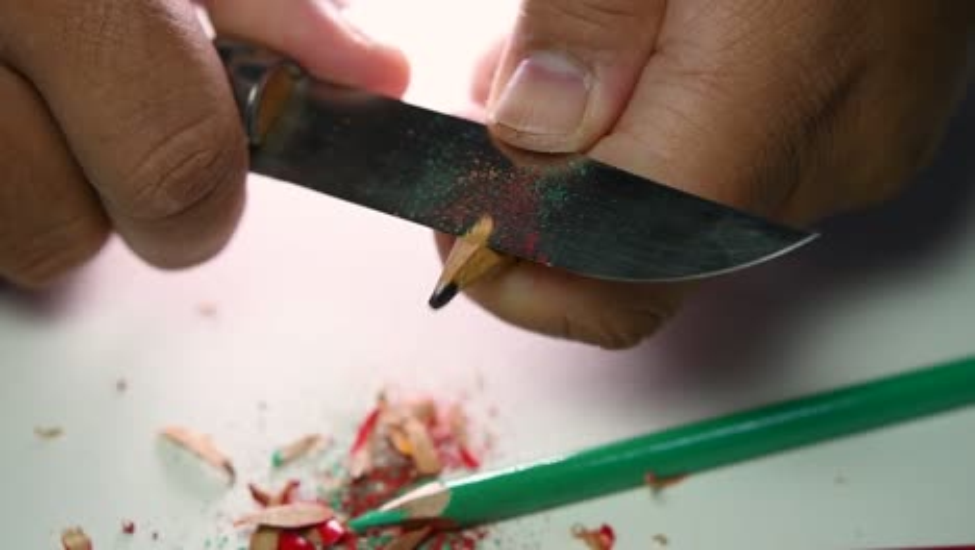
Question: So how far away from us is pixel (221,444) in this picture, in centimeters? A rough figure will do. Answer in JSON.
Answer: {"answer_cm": 28}

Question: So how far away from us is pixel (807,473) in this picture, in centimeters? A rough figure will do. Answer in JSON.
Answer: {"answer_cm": 27}

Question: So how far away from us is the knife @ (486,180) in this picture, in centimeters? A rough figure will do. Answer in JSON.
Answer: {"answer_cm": 25}

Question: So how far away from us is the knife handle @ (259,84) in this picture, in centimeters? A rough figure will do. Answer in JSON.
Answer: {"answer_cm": 27}

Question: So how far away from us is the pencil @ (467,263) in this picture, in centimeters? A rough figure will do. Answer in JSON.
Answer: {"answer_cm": 24}

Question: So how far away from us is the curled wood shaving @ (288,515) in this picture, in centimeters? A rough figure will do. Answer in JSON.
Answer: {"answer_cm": 26}

